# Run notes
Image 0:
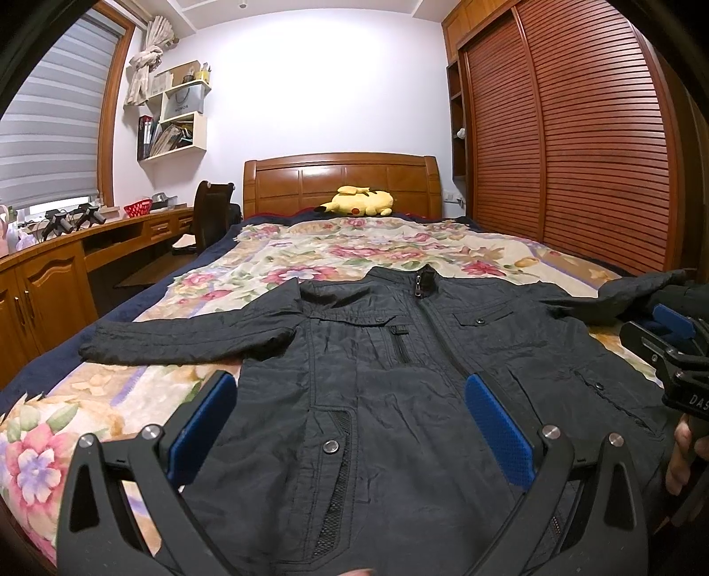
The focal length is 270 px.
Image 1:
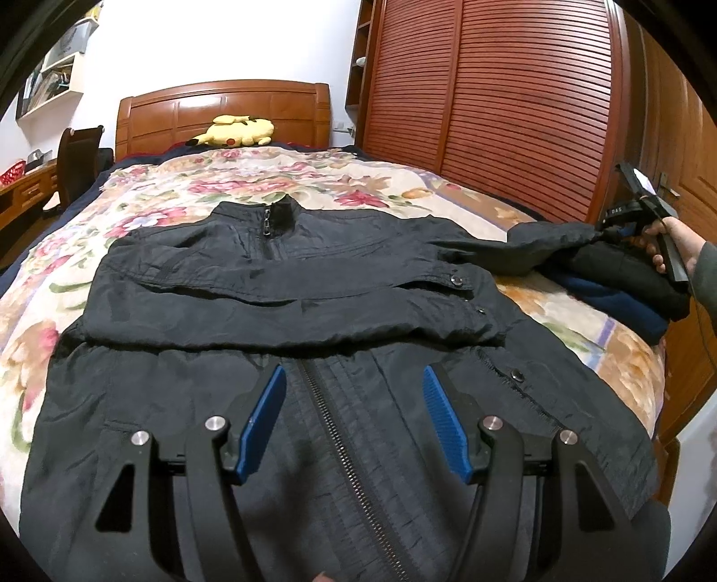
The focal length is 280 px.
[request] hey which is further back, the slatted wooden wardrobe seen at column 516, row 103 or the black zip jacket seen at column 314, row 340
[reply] I'd go with the slatted wooden wardrobe.
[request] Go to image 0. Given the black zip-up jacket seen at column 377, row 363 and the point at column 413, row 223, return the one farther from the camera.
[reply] The point at column 413, row 223 sits farther back.
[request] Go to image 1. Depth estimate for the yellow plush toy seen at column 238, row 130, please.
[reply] 1229 mm or so.
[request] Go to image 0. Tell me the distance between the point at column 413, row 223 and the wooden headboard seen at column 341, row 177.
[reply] Approximately 627 mm.
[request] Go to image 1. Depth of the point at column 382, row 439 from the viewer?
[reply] It's 152 mm away.
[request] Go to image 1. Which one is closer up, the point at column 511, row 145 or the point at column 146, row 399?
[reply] The point at column 146, row 399 is nearer the lens.
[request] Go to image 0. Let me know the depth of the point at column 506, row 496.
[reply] That's 130 mm.
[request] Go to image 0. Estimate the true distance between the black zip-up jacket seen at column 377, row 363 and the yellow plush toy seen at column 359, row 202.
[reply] 1495 mm
